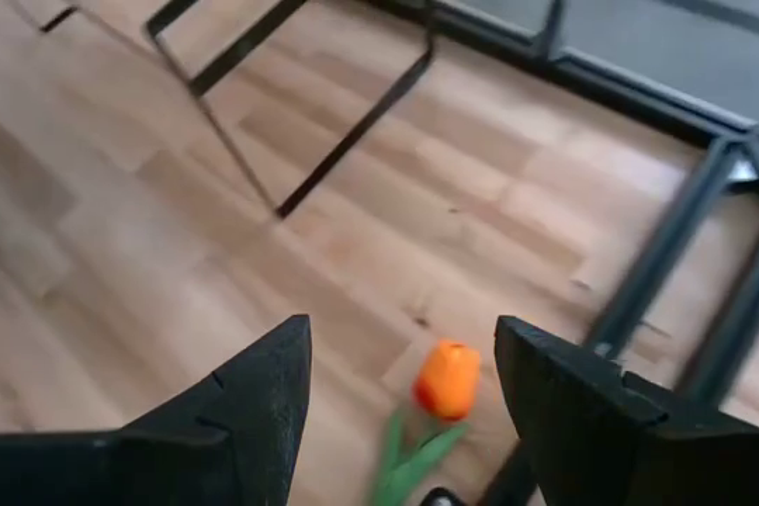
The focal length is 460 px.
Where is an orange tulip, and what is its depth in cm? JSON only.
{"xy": [447, 378], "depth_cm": 26.3}
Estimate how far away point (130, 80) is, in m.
0.45
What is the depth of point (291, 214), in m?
0.36
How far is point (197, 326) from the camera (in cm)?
33.0
